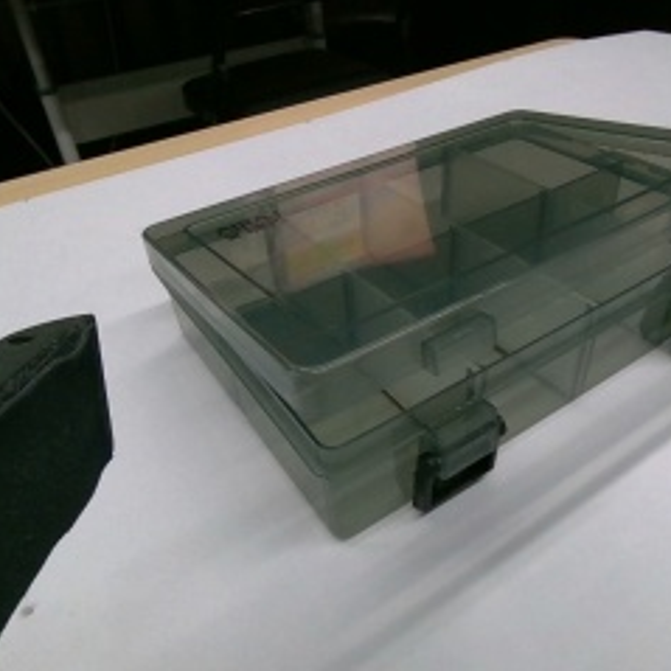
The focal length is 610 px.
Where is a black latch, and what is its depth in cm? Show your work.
Pixel: (459, 453)
Edges: (417, 478), (501, 422)
Apparent size = √((501 - 417)² + (478 - 422)²) = 101 px
Real size ≈ 2.8 cm
Distance from the camera = focal length · real size / apparent size = 610 · 2.8 / 101 = 16.9 cm
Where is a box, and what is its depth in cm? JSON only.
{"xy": [450, 279], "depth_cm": 23.6}
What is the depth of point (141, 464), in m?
0.200
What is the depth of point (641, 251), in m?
0.196
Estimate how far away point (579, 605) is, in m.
0.155
